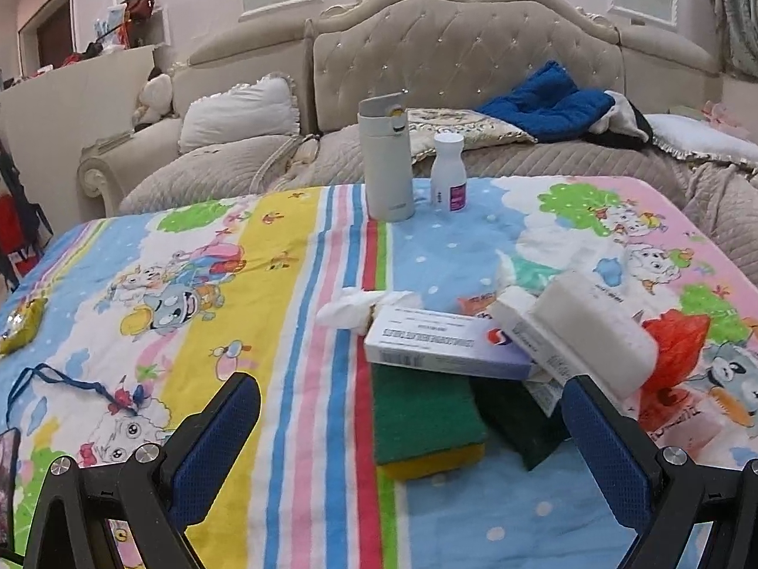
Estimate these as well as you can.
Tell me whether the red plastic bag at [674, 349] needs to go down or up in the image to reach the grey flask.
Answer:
up
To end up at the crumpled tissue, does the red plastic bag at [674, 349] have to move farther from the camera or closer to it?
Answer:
farther
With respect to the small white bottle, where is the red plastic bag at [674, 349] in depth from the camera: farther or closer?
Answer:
closer
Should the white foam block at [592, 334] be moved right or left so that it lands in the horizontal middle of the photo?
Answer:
left
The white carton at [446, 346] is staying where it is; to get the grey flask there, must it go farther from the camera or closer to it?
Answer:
closer
